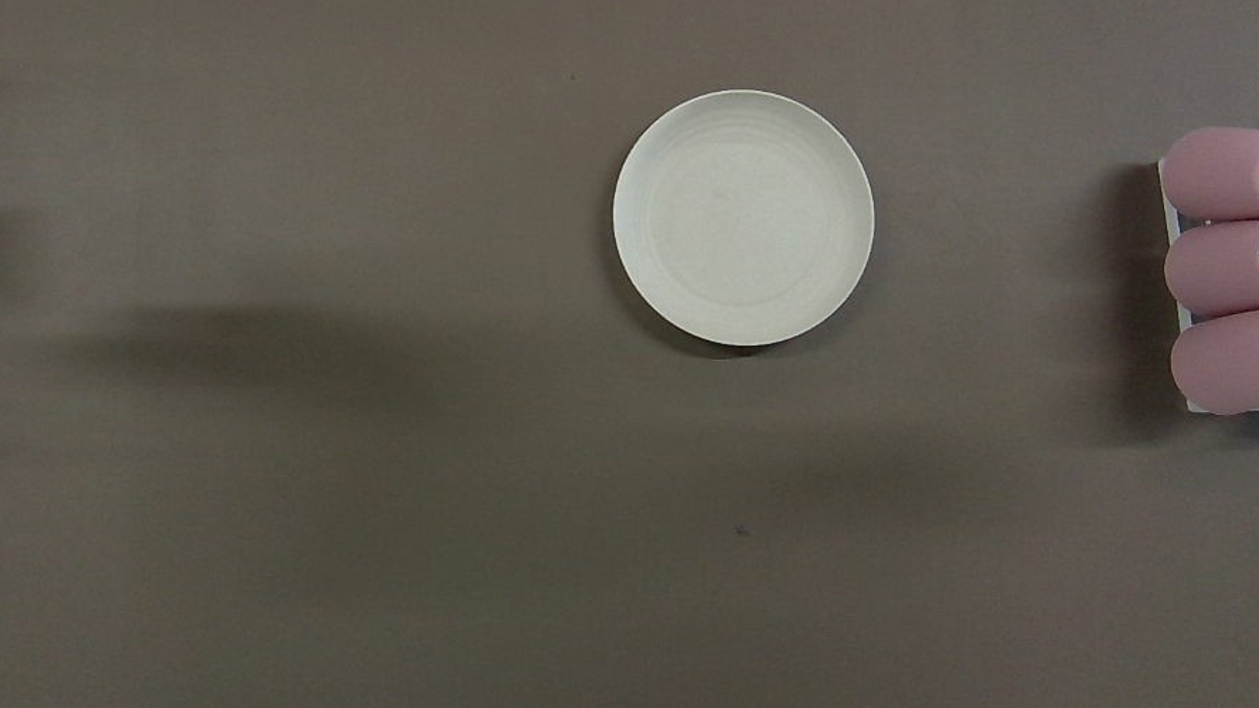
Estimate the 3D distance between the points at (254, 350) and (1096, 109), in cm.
78.5
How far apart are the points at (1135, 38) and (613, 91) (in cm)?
47.7
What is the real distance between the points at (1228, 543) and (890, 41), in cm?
52.6
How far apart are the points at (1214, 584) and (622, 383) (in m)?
0.534
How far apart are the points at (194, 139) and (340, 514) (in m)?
0.360
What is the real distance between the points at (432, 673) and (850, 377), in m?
0.438
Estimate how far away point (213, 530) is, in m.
0.839
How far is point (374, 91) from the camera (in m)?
0.882
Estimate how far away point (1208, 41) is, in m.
0.881
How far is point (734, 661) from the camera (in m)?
0.819
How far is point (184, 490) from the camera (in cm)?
84.0
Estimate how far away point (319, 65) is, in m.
0.883
